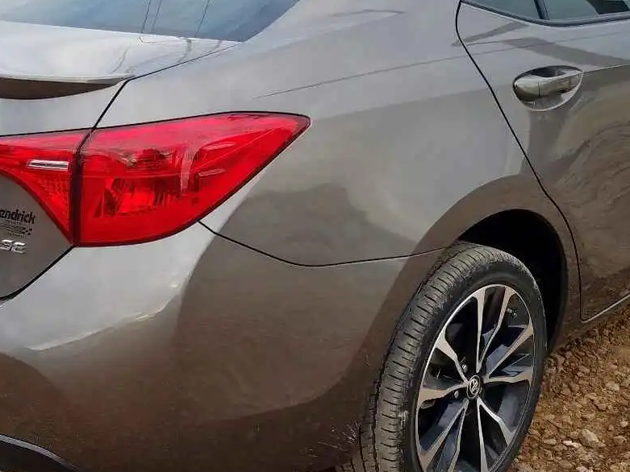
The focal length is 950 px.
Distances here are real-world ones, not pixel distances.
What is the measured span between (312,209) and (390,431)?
58 cm

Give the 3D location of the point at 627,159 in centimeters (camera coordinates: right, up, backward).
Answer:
(85, 21, -261)

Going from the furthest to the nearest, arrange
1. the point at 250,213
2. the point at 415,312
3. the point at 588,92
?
the point at 588,92 → the point at 415,312 → the point at 250,213

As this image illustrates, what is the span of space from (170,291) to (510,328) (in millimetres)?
1052

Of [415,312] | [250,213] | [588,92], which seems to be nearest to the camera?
[250,213]

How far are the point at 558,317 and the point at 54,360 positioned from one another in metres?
1.48

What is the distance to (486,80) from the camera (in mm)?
2173

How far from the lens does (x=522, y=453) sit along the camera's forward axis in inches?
108

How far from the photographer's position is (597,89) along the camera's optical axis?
2.47 metres

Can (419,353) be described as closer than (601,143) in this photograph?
Yes

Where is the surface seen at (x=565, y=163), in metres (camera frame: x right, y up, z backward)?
(0.62, 0.18, -2.38)

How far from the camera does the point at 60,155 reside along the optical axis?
5.55 feet

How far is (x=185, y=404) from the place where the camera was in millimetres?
1785

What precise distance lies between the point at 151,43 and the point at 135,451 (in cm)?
82

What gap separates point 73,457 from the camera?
71.8 inches

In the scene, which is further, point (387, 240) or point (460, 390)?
point (460, 390)

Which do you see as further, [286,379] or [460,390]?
[460,390]

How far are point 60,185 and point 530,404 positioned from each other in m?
1.44

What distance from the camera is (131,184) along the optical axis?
1686 mm

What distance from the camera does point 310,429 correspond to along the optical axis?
197cm

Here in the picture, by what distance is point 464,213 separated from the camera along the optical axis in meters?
2.09

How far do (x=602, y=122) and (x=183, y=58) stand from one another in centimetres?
120

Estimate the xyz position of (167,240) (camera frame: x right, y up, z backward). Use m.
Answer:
(-0.27, -0.01, -1.70)
